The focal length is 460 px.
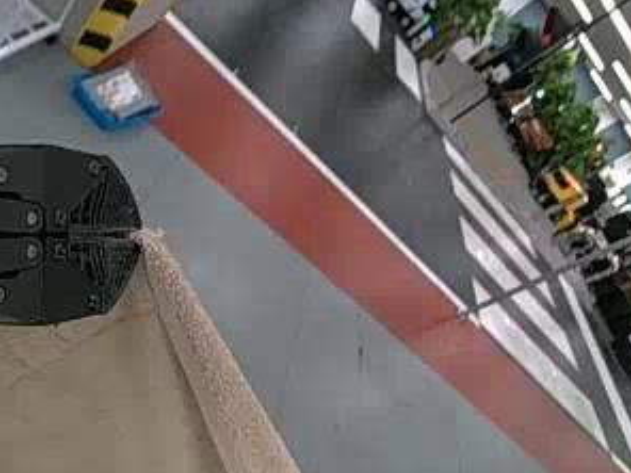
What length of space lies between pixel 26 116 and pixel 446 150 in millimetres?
5334

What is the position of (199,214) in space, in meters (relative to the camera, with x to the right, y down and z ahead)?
(-0.488, -0.094, 1.918)

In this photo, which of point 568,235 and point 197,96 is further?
point 568,235

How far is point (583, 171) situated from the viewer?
8.771 m

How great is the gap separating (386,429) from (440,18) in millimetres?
8177

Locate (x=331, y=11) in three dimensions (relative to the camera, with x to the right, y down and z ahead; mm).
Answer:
(184, -2639, 5395)

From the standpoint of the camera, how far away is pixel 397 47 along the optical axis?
733.8 cm

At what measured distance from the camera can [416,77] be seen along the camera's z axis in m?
7.161

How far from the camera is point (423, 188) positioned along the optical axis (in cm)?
446.8

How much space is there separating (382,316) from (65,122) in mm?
1842

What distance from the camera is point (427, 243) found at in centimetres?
375.5

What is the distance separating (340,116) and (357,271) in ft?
5.459

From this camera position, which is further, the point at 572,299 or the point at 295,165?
the point at 572,299

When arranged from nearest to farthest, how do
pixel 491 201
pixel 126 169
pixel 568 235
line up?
pixel 126 169, pixel 491 201, pixel 568 235

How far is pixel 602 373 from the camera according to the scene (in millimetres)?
5899

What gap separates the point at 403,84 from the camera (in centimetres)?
624.0

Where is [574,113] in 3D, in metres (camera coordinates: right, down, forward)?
(4.848, -2.301, 8.814)

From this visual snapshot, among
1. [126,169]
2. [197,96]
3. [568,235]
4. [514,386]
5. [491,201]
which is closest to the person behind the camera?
[126,169]

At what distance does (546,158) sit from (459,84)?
7.320ft

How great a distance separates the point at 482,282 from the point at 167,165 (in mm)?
3299

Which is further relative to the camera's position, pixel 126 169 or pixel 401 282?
pixel 401 282

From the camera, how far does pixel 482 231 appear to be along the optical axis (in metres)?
5.285

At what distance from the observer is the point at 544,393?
395.0cm
